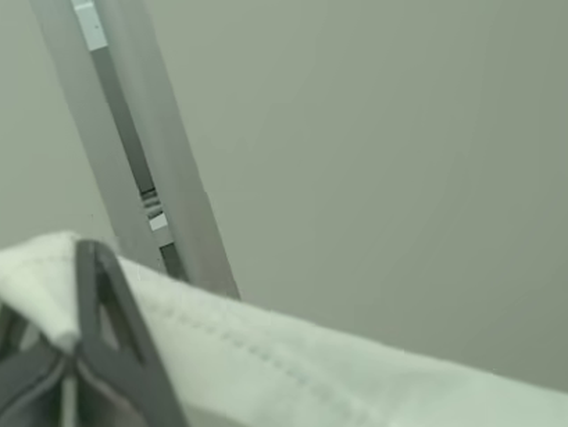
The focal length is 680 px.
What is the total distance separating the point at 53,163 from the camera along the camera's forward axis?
505 mm

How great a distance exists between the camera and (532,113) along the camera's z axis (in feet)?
2.294

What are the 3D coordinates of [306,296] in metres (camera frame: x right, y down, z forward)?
(0.017, 0.071, 0.608)

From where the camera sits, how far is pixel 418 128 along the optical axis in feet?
2.127

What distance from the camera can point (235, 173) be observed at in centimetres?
57.4

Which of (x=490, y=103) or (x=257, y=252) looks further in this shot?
(x=490, y=103)

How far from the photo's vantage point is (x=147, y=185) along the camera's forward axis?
21.45 inches

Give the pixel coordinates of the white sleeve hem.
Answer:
(340,415)

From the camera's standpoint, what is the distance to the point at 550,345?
72.3cm

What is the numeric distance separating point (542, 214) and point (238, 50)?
0.323 metres

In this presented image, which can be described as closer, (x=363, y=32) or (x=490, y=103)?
(x=363, y=32)

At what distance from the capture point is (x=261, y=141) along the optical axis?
0.583m

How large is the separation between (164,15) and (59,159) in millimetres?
142

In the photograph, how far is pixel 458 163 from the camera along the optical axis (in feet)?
2.191

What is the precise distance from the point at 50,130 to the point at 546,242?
0.462 metres

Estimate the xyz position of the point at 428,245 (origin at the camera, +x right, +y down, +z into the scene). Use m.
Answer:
(0.118, 0.028, 0.659)

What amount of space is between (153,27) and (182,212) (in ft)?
0.492
